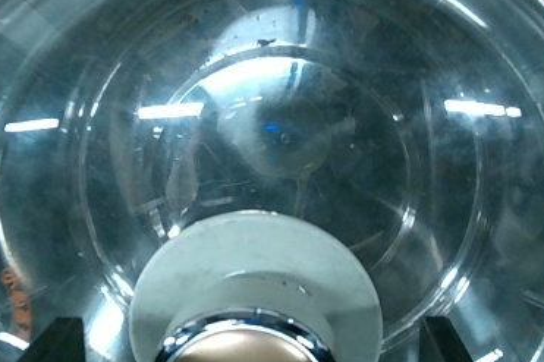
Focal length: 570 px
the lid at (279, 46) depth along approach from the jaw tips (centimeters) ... 3.2
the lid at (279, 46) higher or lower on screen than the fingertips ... higher
